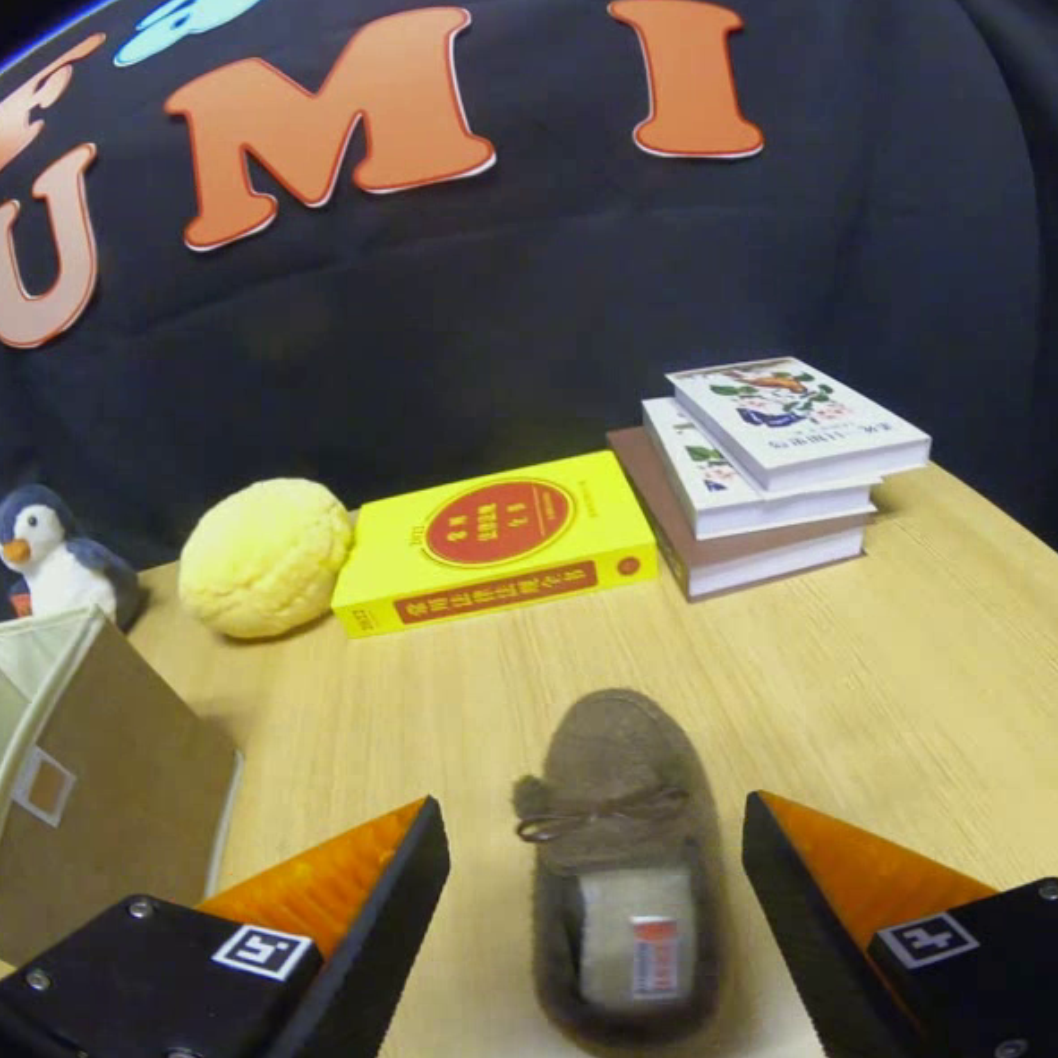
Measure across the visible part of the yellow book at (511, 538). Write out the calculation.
Real span ≈ 26.0 cm
Opposite edges: (338, 576), (641, 511)
Apparent span = √((641 − 338)² + (576 − 511)²) = 310 px
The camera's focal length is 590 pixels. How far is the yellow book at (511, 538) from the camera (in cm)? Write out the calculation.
Depth = focal length × real span / apparent span = 590 × 26.0 / 310 = 49.5 cm
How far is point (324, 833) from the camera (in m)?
0.289
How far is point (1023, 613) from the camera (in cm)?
37.0
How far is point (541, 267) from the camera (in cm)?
56.0
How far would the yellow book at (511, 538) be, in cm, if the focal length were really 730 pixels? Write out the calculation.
Depth = focal length × real span / apparent span = 730 × 26.0 / 310 = 61.2 cm
